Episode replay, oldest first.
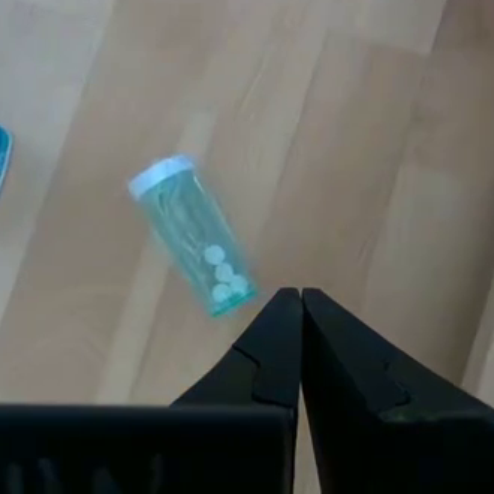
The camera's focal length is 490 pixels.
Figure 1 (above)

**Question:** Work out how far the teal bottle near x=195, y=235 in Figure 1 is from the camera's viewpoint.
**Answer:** 7.8in

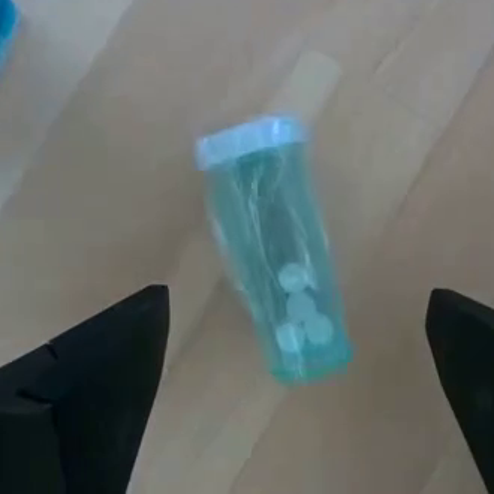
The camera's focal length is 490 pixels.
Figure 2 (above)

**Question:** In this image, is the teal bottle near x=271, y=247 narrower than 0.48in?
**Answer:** no

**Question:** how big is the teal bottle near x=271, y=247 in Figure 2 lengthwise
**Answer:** 2.7in

